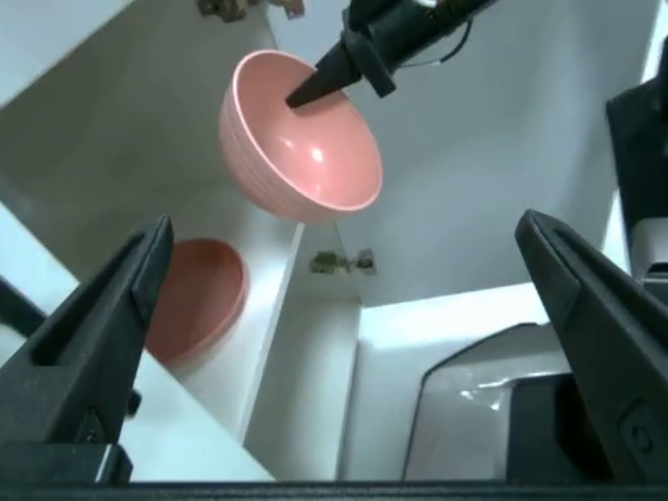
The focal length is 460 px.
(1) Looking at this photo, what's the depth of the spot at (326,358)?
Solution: about 77 centimetres
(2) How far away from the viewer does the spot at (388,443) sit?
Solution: about 77 centimetres
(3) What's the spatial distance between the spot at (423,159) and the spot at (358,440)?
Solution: about 48 centimetres
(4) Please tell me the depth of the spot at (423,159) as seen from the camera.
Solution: about 60 centimetres
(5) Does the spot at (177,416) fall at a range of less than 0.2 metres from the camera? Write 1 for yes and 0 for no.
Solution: 0
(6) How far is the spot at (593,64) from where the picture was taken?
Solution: about 51 centimetres
